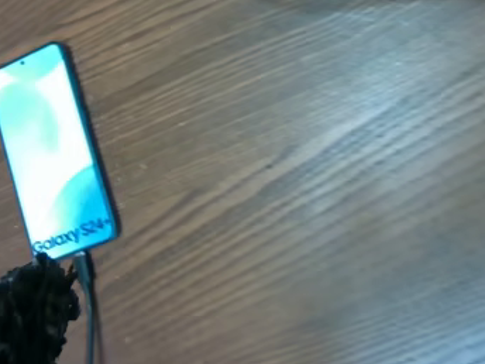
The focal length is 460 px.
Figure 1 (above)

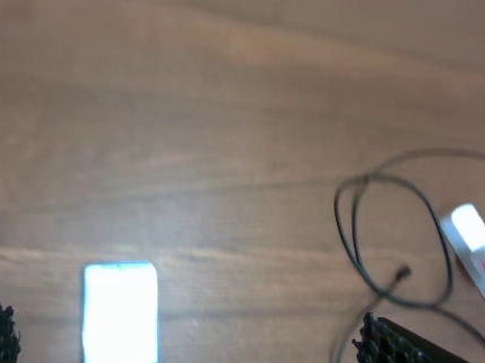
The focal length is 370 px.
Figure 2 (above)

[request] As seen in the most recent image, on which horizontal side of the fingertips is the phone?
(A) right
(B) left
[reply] (B)
